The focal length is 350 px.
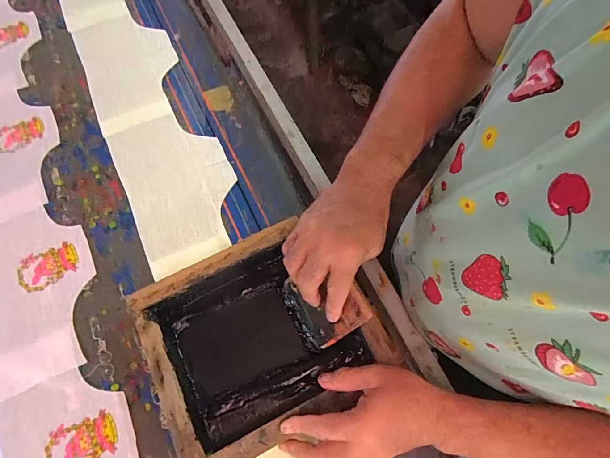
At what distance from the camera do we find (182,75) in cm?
66.4

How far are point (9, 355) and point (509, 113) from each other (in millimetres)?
634

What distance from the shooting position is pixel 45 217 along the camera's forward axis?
1.785 ft

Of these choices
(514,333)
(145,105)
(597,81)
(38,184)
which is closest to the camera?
(597,81)

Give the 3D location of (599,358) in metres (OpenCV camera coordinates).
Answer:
(0.213, 0.094, 0.239)

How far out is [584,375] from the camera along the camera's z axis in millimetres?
255

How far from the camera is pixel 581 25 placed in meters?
0.222

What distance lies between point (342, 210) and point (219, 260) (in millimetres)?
181

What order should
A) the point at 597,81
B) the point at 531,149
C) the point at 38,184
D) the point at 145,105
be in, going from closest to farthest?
1. the point at 597,81
2. the point at 531,149
3. the point at 38,184
4. the point at 145,105

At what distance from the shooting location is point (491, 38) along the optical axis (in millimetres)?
371

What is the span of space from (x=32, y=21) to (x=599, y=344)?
3.361 feet

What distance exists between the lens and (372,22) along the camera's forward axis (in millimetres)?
1800

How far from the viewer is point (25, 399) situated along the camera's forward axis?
17.17 inches

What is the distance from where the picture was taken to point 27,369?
45.0cm

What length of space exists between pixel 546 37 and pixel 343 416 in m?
0.363

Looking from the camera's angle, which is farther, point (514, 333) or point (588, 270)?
point (514, 333)

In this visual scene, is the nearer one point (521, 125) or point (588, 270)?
point (588, 270)

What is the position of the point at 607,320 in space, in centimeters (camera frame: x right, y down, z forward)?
(20.6, 6.3, 22.7)

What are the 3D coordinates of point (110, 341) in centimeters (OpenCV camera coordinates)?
(-25.9, 15.2, 46.4)

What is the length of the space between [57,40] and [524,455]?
3.200 ft

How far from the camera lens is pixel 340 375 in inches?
14.87

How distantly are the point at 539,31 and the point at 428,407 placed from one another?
1.098 ft

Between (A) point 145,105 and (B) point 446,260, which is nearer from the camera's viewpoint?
(B) point 446,260
